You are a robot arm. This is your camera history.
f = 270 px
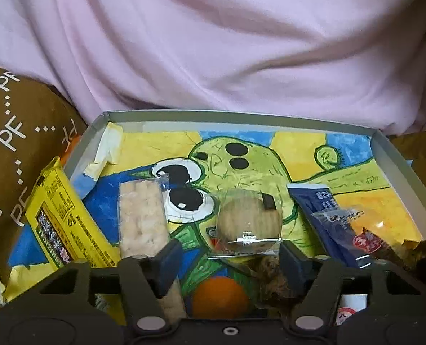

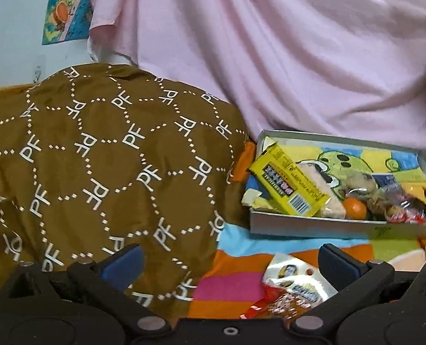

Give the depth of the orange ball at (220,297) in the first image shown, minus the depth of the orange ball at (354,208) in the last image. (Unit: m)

-0.163 m

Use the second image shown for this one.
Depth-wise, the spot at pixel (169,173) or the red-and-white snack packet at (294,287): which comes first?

The red-and-white snack packet at (294,287)

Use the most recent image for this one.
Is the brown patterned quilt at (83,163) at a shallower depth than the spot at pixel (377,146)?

Yes

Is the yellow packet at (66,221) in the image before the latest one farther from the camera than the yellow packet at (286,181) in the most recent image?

No

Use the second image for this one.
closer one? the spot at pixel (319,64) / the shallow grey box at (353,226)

The shallow grey box at (353,226)

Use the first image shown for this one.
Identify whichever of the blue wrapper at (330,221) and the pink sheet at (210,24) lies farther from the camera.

The pink sheet

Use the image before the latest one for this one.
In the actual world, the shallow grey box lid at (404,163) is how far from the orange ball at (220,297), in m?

0.253 m

